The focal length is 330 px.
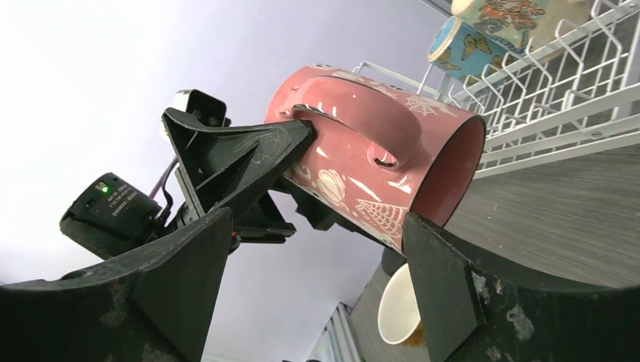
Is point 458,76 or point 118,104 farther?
point 118,104

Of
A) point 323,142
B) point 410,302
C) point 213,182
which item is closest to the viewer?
point 323,142

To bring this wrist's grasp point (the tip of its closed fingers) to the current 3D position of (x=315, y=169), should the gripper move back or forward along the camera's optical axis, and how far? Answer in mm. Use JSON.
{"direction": "forward", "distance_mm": 36}

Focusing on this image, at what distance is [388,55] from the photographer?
0.727m

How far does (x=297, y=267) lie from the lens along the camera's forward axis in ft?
2.542

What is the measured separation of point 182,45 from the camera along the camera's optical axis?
668 millimetres

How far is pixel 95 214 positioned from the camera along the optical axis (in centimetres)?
24.9

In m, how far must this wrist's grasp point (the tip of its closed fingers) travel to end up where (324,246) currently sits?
0.640

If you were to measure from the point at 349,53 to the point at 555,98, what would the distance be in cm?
42.9

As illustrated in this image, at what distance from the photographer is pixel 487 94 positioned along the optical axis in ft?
1.762

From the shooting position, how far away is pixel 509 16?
0.393 metres

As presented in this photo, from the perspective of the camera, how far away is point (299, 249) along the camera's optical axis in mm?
769

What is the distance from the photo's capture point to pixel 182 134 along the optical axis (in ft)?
0.736

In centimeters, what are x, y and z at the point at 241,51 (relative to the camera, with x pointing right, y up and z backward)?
(-17.1, 27.5, -68.6)

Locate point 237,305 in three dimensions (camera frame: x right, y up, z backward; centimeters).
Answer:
(-20.0, -29.1, -76.9)

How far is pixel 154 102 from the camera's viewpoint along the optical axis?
67.5 cm

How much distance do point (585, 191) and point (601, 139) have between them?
7.4 centimetres

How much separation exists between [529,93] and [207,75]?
0.588m

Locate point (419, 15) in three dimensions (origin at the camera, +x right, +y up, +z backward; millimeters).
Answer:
(217, 372, -722)

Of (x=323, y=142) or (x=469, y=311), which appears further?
(x=323, y=142)

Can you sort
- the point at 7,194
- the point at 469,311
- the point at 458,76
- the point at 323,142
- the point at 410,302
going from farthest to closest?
the point at 7,194 → the point at 458,76 → the point at 410,302 → the point at 323,142 → the point at 469,311

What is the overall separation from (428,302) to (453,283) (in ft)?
0.082

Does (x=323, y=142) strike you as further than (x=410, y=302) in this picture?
No

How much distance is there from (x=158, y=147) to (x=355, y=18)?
0.506 m

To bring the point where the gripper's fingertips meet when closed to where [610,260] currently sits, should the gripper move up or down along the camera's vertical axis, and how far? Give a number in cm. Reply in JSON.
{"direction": "down", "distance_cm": 5.3}

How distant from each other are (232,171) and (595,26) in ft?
1.383

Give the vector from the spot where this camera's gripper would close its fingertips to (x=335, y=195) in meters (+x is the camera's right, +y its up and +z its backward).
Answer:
(0.011, 0.009, -0.033)
